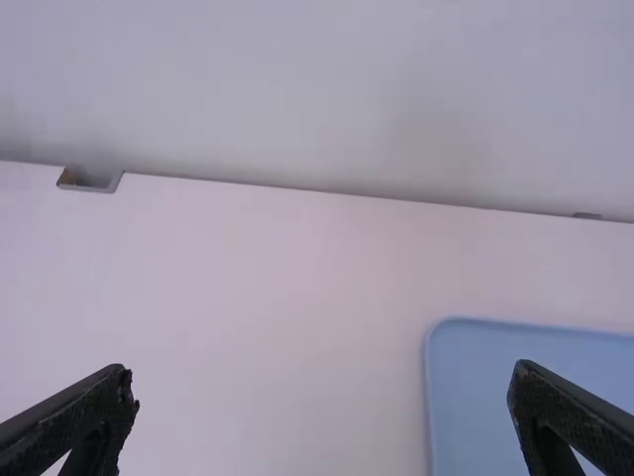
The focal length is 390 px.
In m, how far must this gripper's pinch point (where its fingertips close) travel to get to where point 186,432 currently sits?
0.255

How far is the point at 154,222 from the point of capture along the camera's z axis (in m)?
0.402

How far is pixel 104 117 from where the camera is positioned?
0.404 m

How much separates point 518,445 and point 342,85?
34.0cm

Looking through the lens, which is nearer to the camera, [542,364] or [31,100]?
[542,364]

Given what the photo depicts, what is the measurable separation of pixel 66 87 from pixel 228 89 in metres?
0.163

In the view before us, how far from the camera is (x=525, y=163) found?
413mm

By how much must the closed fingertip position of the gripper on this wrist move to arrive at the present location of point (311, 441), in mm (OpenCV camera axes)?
(-6, 121, 207)

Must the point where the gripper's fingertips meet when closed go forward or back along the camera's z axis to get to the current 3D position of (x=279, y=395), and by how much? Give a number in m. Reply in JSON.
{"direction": "forward", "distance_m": 0.224}

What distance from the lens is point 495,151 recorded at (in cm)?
40.2

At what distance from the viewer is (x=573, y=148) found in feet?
1.284

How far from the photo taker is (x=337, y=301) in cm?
36.8

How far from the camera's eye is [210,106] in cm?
38.5

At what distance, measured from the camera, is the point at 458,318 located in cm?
36.0

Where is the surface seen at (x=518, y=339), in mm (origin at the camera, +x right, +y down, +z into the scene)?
(185, 90, 357)

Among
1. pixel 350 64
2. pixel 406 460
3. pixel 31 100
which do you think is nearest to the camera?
pixel 406 460

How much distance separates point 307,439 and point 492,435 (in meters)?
0.150

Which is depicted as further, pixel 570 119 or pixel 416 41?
pixel 570 119

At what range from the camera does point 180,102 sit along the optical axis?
0.383 m

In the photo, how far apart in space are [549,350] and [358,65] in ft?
1.017

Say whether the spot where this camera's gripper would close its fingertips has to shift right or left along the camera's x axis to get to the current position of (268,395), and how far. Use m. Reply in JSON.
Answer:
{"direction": "left", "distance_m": 0.041}

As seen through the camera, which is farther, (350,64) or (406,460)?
(350,64)

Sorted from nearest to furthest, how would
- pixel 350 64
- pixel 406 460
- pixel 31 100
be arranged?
pixel 406 460 < pixel 350 64 < pixel 31 100

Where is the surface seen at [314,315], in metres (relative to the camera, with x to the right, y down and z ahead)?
(-0.003, 0.067, 0.359)

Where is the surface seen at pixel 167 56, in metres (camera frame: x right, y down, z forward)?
(-0.135, -0.167, 0.345)

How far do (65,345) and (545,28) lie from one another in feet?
1.542

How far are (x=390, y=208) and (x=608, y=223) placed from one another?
25.7 cm
